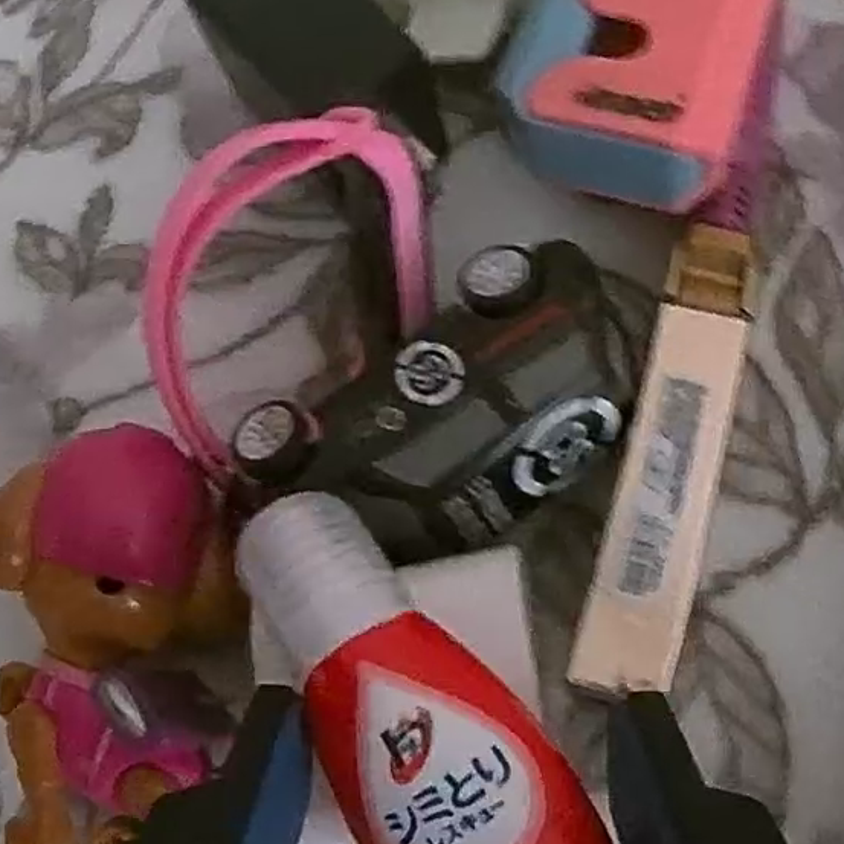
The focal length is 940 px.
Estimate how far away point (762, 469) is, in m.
0.155
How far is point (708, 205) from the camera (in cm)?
15.2
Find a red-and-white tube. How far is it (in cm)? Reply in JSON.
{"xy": [478, 826], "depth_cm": 10.2}
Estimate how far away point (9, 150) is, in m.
0.219
